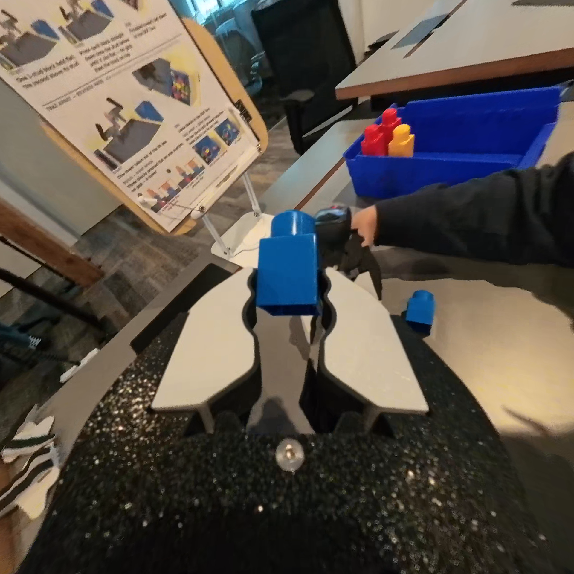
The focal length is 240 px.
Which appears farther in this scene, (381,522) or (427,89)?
(427,89)

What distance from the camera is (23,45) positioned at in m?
0.285

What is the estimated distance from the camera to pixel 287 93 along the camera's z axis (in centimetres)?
127.8

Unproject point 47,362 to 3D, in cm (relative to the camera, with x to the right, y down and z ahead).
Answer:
(-169.2, 53.2, 170.4)

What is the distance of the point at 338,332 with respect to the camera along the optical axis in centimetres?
8.5

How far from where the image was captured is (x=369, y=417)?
64mm

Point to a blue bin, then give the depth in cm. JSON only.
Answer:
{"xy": [459, 146], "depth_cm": 52.5}

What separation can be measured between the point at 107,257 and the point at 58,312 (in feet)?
2.091

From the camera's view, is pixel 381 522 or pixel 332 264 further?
pixel 332 264

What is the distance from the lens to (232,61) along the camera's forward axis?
2.974m

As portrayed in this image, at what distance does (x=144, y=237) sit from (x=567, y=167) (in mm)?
2775

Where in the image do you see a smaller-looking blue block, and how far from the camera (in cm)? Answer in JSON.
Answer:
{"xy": [420, 311], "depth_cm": 32.2}

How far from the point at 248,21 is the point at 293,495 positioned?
4.333 m

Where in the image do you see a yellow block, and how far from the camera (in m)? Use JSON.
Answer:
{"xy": [402, 141], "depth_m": 0.426}

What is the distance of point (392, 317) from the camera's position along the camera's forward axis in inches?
3.65

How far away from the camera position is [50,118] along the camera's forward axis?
30.2 centimetres

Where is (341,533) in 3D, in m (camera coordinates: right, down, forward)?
(0.009, 0.041, 0.040)

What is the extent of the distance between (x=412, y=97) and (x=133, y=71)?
0.737 m

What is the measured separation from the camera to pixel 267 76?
2.979 m

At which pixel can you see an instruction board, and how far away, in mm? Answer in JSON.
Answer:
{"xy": [130, 102], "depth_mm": 359}

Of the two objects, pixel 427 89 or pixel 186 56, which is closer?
pixel 186 56
